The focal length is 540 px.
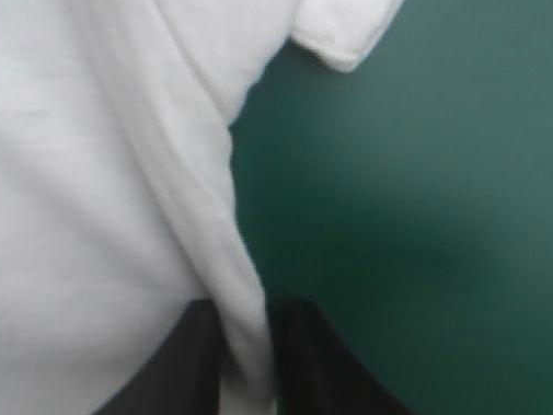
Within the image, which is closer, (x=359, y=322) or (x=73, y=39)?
(x=73, y=39)

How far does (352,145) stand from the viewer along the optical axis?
11.3 cm

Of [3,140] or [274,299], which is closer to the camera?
[3,140]

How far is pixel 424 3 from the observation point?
106 millimetres

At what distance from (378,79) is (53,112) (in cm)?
6.4

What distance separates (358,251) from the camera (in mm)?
120

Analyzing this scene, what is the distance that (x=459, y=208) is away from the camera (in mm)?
118

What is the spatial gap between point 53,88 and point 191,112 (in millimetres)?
27

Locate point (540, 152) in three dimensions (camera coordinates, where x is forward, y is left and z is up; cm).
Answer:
(11.5, -5.4, 1.1)

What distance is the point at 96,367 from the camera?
12.5 centimetres

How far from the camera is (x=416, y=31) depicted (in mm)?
108

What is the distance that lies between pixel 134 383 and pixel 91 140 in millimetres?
46

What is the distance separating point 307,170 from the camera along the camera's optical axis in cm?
11.4

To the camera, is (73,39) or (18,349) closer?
(73,39)

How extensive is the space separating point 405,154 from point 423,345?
1.77 inches

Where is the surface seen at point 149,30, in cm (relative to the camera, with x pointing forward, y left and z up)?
(8.9, 2.1, 2.9)

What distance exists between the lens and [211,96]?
0.096 meters

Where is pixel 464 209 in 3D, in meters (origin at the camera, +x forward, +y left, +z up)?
(0.118, -0.040, 0.000)

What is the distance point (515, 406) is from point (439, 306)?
3.3 centimetres

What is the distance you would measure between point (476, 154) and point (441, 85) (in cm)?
1.6

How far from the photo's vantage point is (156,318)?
12.2 centimetres
